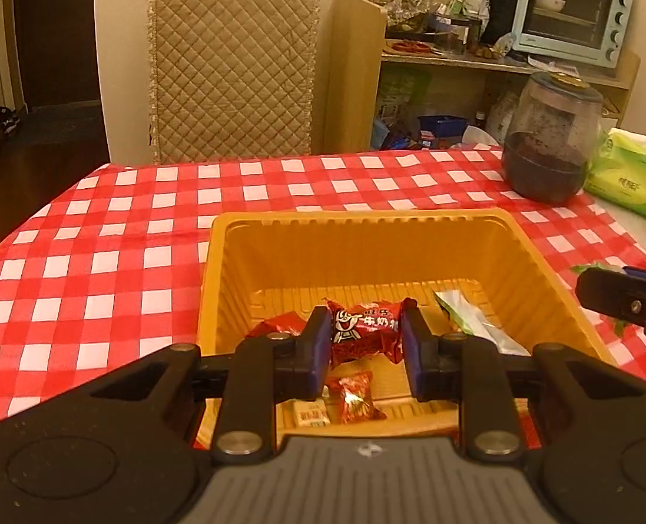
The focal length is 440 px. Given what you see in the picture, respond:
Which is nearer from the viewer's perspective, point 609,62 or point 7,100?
point 609,62

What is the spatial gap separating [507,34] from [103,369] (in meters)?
1.23

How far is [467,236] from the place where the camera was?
15.61 inches

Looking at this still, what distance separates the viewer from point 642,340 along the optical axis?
349mm

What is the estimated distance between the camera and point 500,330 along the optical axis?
335 mm

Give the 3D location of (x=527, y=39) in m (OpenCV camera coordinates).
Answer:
(0.567, -0.615, 1.015)

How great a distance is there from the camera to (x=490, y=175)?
588 millimetres

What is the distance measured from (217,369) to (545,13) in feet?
4.33

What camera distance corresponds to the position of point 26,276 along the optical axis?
0.37 metres

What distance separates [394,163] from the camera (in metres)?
0.59

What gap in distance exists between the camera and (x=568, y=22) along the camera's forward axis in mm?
1018

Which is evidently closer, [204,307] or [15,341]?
[204,307]

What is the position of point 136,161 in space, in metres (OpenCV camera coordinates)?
(-0.627, -0.317, 1.347)

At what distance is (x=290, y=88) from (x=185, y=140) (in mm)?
308

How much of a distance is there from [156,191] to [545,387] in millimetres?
503

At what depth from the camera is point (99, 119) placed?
2.43 metres

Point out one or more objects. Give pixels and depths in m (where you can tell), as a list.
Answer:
- orange plastic tray (363,233): 0.382 m
- green-white packet (469,318): 0.346 m
- red snack packet (366,330)
- small red candy (358,397): 0.294 m

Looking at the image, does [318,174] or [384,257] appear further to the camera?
[318,174]
